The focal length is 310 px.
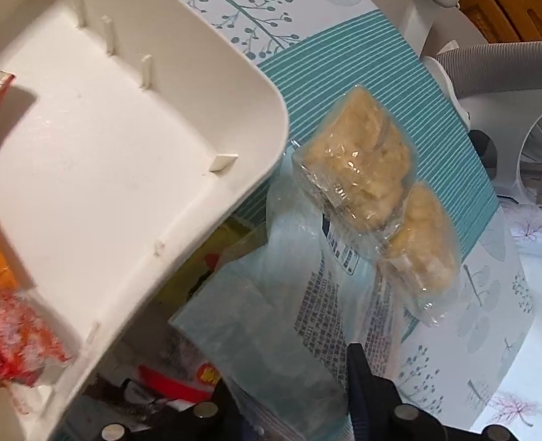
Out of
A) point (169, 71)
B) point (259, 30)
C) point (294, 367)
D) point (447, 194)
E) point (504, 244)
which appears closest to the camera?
point (294, 367)

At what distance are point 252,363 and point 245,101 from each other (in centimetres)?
9.2

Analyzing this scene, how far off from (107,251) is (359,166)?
0.493 ft

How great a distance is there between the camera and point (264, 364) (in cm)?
9.5

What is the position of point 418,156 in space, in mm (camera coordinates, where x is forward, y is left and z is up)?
(227, -116, 55)

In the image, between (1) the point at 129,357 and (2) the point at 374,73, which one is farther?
(2) the point at 374,73

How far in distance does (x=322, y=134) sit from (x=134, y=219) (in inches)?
4.53

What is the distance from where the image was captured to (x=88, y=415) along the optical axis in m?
0.147

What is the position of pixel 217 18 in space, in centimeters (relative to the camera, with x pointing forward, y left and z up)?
(17.8, 3.9, 14.0)

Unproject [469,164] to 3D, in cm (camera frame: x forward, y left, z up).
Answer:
(24.9, -18.5, 6.2)

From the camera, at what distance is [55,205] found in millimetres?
147

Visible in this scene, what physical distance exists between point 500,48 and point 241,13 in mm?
259

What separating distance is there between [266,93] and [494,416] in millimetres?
426

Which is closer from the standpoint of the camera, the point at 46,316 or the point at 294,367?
the point at 294,367

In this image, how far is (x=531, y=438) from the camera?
0.191m

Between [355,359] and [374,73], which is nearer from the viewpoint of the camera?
[355,359]

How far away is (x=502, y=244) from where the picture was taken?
0.270 m

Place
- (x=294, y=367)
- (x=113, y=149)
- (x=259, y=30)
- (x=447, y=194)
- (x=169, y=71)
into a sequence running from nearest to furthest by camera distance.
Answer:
(x=294, y=367) → (x=169, y=71) → (x=113, y=149) → (x=259, y=30) → (x=447, y=194)

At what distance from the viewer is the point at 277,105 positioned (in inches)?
3.81

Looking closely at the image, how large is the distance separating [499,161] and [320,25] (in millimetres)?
302

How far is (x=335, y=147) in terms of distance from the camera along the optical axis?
172 millimetres

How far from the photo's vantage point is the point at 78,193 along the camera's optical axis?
0.499ft

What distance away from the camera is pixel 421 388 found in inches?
9.17
